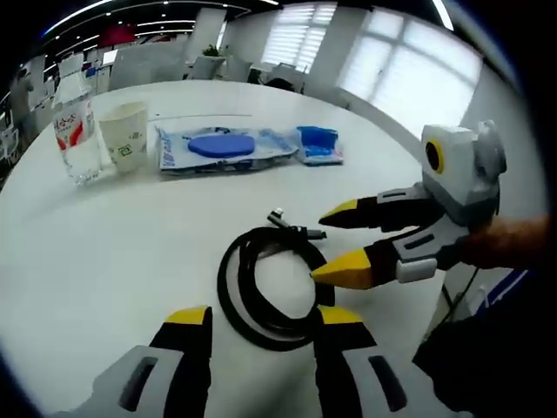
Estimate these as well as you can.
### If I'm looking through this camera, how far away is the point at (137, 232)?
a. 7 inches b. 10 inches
a.

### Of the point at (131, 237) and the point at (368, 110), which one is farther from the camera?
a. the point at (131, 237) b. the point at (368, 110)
b.

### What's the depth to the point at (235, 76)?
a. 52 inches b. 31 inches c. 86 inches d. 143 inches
a.

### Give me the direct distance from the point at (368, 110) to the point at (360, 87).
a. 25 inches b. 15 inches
b.

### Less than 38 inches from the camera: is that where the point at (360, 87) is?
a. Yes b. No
b.

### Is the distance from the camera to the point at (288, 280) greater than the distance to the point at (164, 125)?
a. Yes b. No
b.

